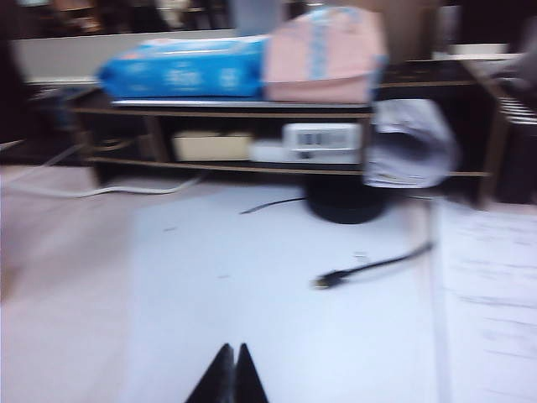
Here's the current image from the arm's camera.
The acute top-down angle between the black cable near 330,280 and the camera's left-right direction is 21°.
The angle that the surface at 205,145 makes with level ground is 90°.
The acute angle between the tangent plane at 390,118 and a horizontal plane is 5°.
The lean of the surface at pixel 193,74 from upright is 11°.
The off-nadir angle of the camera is 59°.
